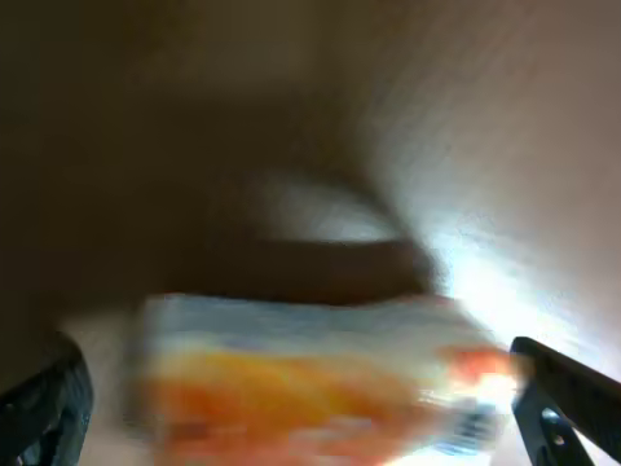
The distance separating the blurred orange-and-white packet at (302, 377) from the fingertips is 1.5 centimetres.
